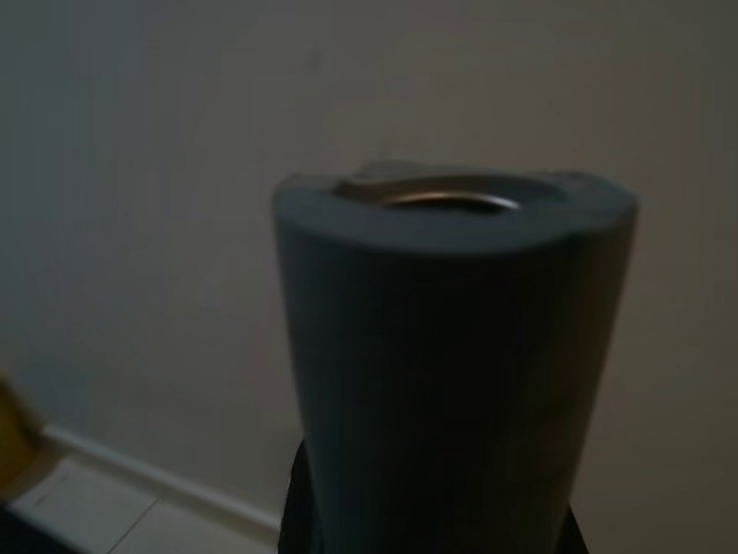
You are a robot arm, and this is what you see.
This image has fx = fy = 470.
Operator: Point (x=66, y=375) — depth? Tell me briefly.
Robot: About 82.9 centimeters from the camera.
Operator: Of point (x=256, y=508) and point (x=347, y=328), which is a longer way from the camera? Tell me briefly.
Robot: Point (x=256, y=508) sits farther back.
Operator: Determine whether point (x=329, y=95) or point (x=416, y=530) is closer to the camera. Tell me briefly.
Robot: The nearer one is point (x=416, y=530).
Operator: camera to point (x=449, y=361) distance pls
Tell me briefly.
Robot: It's about 8.9 centimeters away.
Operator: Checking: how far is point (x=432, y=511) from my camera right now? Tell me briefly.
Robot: 7.7 centimeters.
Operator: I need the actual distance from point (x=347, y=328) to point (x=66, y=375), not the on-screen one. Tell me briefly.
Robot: The distance is about 92.4 centimeters.
